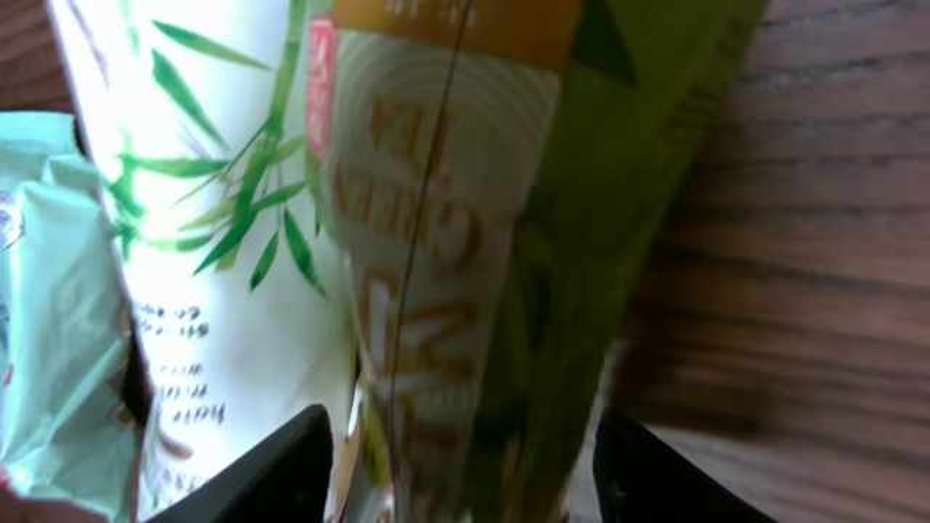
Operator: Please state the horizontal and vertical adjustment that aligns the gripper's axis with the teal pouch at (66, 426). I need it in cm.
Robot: Shift 11.5 centimetres left and 3.0 centimetres down.
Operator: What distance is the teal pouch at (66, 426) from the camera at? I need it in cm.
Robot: About 13.6 centimetres from the camera.
